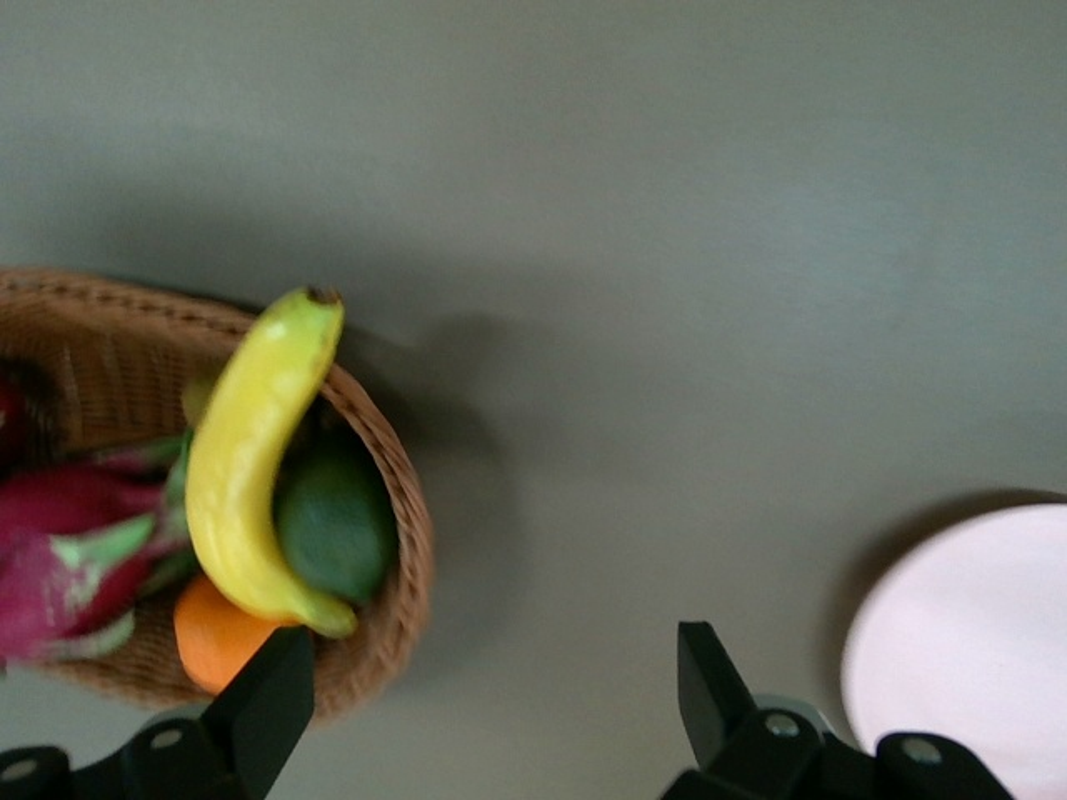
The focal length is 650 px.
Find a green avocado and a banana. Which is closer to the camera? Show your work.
Green avocado: at (335, 520), depth ≈ 32.4 cm
Banana: at (269, 384), depth ≈ 28.5 cm
Depths: 28.5 < 32.4
Closer: banana
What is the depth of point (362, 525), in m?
0.327
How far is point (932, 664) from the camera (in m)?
0.359
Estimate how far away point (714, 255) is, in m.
0.341
